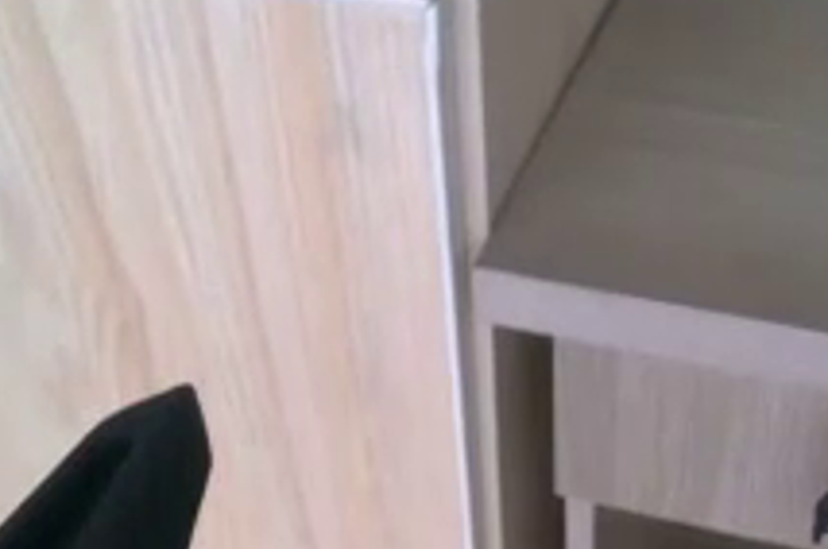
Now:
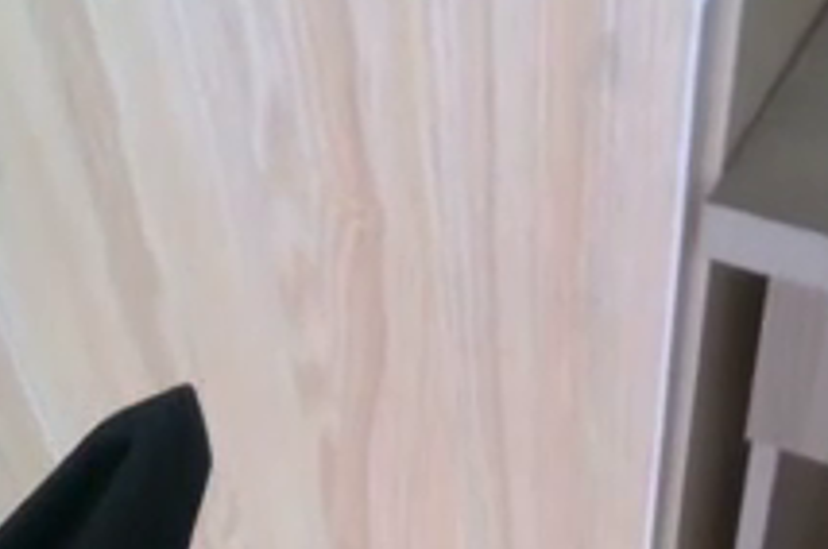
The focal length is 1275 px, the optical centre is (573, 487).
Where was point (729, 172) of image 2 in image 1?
[496, 230]
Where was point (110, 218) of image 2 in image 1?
out of view
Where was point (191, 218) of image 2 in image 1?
out of view
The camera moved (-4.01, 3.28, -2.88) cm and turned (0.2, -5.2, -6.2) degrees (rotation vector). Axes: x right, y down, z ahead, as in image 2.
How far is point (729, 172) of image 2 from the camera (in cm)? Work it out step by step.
In image 1: (496, 230)
Lens distortion: small
With the camera's turn undone = (496, 230) rotated by (-0.2, 5.2, 6.2) degrees = (640, 234)
Parallax in x = 640 − 729 = -89 px
Pixels from centre = 640 − 573 = 67 px
Depth = (focal length × move right − pixels from centre × move ahead) / parallax = (1275 × (-4.01) − 67 × (-2.88)) / (-89) = (-5112.75 − (-192.96)) / (-89) = -4919.79 / (-89) = 55.3 cm
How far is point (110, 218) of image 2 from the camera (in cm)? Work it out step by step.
In image 1: out of view, so can't triangulate
Depth ≈ 69.0 cm
